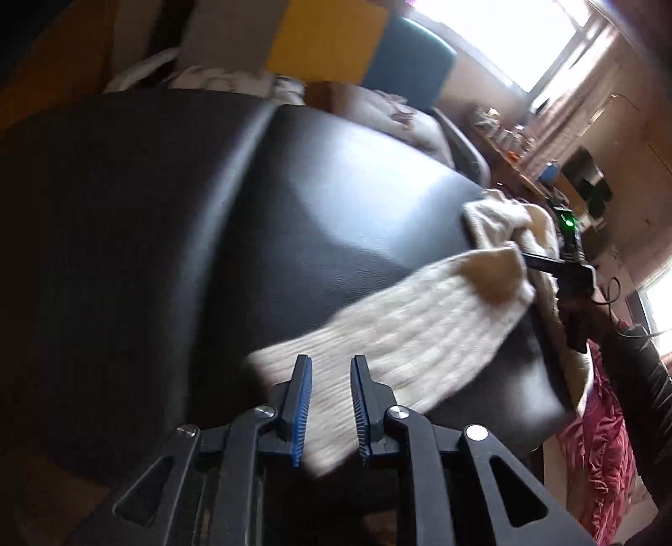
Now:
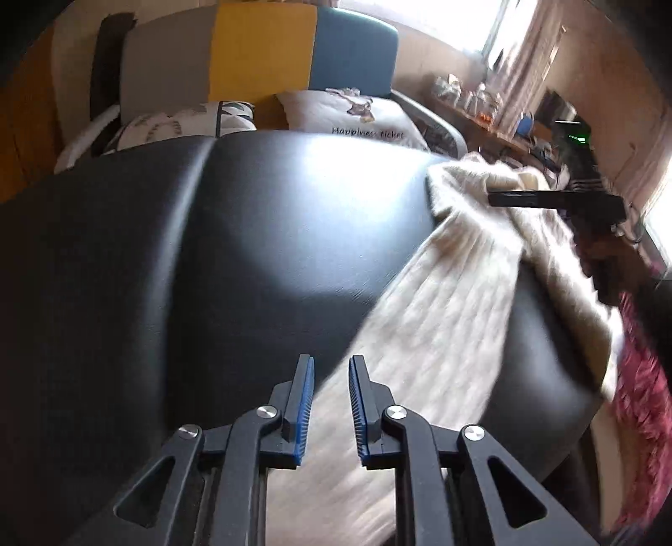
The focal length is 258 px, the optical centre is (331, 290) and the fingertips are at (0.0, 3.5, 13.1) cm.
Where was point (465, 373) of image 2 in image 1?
[454, 381]
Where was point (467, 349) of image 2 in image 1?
[461, 359]
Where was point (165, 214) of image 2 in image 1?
[224, 156]
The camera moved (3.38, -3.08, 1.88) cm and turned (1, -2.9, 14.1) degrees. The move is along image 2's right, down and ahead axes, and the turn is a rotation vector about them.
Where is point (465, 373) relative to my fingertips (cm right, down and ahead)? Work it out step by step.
Match in image 1: (454, 381)
Lens distortion: too large to triangulate
Depth ~ 18.2 cm
Right of the camera ~ 10.9 cm
Down from the camera ~ 6.7 cm
From the fingertips = (right, down, depth) - fingertips = (10.9, 6.7, 18.2) - (0.0, 3.5, 13.1) = (10.9, 3.2, 5.1) cm
Between the fingers? no
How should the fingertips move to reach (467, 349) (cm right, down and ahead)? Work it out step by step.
Match in image 1: (461, 359)
Lens distortion: too large to triangulate
Depth ~ 19.5 cm
Right of the camera ~ 11.7 cm
Down from the camera ~ 5.0 cm
From the fingertips = (right, down, depth) - fingertips = (11.7, 5.0, 19.5) - (0.0, 3.5, 13.1) = (11.7, 1.5, 6.4) cm
Between the fingers? no
